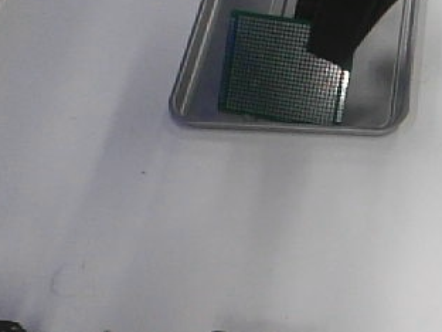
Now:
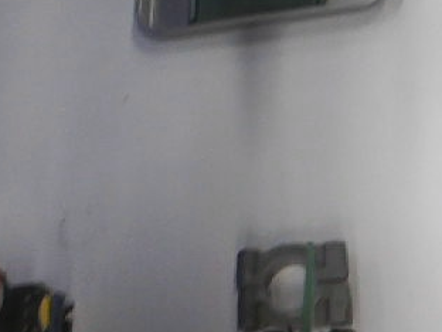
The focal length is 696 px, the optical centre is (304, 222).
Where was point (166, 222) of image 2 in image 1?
[152, 291]
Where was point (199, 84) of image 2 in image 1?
[213, 172]
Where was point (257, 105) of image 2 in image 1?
[261, 201]
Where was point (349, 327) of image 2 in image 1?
out of view
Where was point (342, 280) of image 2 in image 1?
out of view
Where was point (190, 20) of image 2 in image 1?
[218, 115]
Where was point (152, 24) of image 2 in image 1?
[184, 113]
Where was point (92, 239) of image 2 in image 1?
[80, 293]
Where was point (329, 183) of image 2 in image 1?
[311, 285]
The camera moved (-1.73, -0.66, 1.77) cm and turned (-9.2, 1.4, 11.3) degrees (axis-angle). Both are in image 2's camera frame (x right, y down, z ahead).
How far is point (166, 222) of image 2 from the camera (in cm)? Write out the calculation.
In image 1: (152, 291)
Lens distortion: small
Without the rotation = (152, 291) rotated by (9.2, -1.4, -11.3) degrees = (141, 210)
Shift in x = 141 - 166 = -25 px
Pixels from centre = 141 - 304 = -163 px
Depth = (focal length · move right - pixels from centre · move ahead) / shift = (696 · (-1.73) - (-163) · 1.77) / (-25) = (-1204.08 - (-288.51)) / (-25) = -915.57 / (-25) = 36.6 cm
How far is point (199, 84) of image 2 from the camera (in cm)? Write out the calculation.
In image 1: (213, 172)
Lens distortion: small
Without the rotation = (213, 172) rotated by (9.2, -1.4, -11.3) degrees = (174, 79)
Shift in x = 174 - 199 = -25 px
Pixels from centre = 174 - 304 = -130 px
Depth = (focal length · move right - pixels from centre · move ahead) / shift = (696 · (-1.73) - (-130) · 1.77) / (-25) = (-1204.08 - (-230.1)) / (-25) = -973.98 / (-25) = 39.0 cm
